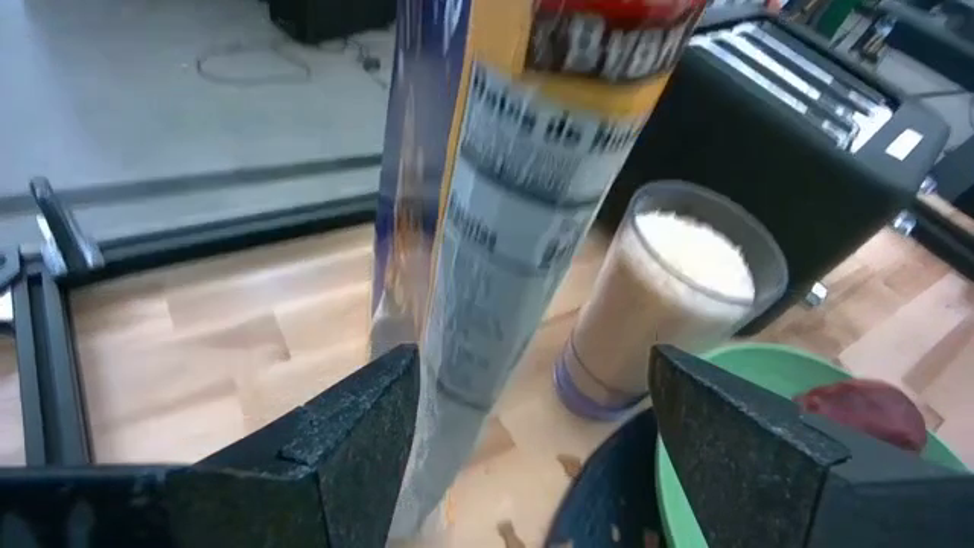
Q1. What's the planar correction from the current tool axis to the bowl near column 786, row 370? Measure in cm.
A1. That's 20.8 centimetres right and 13.3 centimetres down.

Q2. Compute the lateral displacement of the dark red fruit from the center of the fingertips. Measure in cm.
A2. From here, 22.4 centimetres right.

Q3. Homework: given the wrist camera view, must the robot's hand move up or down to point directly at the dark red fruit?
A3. Go down to aim at the dark red fruit.

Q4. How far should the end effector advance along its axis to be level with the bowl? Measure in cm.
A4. 22.3 centimetres or so.

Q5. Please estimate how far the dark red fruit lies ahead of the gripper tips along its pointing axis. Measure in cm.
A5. Still 17.0 centimetres.

